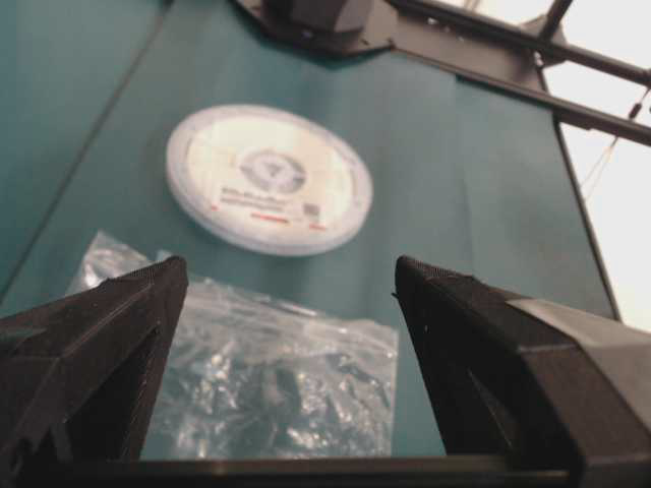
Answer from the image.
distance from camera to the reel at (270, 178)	53.0 centimetres
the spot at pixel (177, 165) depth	51.1 centimetres
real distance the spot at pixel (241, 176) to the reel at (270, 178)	2.4 centimetres
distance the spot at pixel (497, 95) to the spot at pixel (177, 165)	42.0 centimetres
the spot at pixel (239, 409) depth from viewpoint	39.2 centimetres
